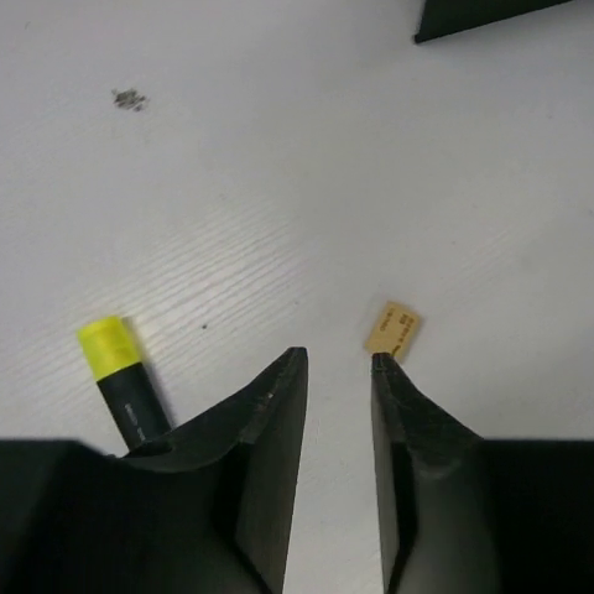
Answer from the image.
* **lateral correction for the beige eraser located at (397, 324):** right
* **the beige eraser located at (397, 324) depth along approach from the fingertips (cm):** 8.9
